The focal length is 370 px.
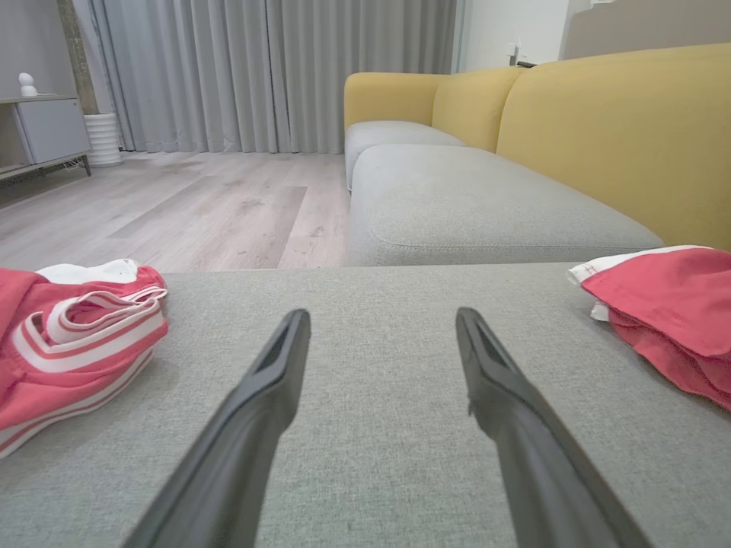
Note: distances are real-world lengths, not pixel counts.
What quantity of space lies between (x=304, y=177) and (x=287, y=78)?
1.296m

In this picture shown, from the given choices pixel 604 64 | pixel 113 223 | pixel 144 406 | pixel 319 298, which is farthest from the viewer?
pixel 113 223

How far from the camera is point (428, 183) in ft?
2.723

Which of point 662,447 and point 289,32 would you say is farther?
point 289,32

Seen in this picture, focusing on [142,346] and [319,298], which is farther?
[319,298]

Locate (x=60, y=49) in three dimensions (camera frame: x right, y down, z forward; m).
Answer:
(-2.163, -1.600, 2.670)

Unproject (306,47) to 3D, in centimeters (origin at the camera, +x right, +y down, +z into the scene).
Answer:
(-49.5, -191.4, 321.2)

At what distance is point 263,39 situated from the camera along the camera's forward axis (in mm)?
3168

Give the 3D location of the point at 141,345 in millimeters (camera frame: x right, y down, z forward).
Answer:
(-139, 45, 232)

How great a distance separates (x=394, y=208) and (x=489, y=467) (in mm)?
569

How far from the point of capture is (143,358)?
24.5 cm

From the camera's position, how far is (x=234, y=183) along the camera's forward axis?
7.751ft

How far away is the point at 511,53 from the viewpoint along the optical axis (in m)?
2.104

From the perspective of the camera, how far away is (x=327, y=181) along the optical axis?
8.044ft

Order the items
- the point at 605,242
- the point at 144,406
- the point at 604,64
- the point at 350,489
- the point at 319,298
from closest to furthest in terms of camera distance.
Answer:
the point at 350,489
the point at 144,406
the point at 319,298
the point at 605,242
the point at 604,64

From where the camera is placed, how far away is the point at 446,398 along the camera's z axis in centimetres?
22.0

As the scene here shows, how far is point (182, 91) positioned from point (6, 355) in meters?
3.722

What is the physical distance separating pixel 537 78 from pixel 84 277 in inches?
56.50

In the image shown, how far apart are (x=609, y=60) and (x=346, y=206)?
1248mm

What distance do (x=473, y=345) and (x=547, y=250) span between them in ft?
1.886

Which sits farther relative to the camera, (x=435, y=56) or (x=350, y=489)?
(x=435, y=56)

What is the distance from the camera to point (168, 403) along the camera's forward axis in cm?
22.2

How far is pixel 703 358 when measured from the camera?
208 mm
